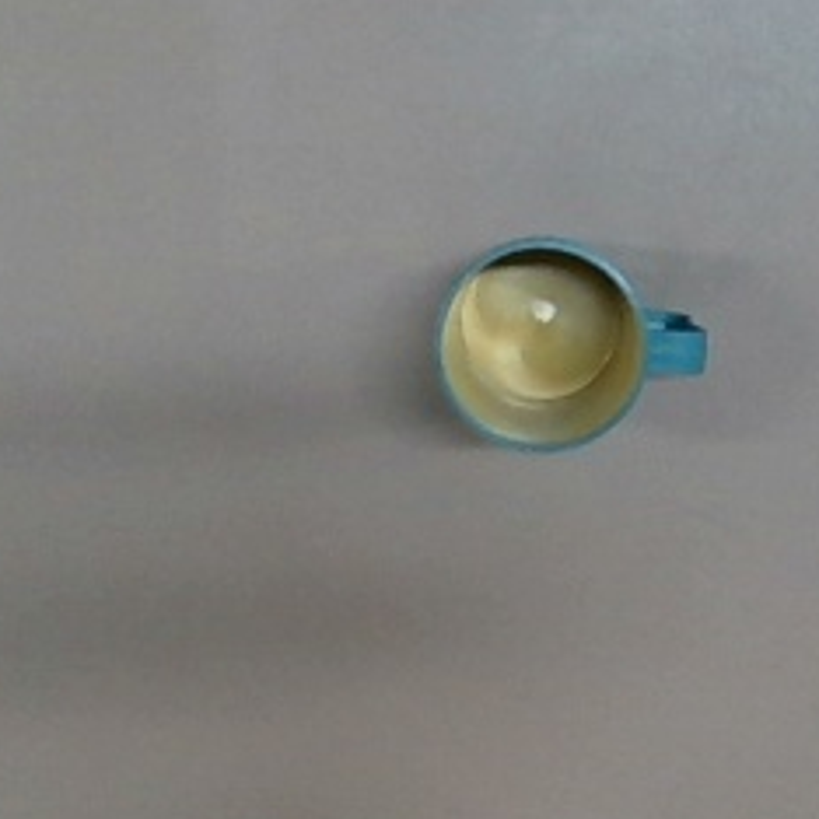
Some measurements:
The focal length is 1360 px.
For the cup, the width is 3.6 inches.
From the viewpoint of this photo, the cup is 24.1 inches away.
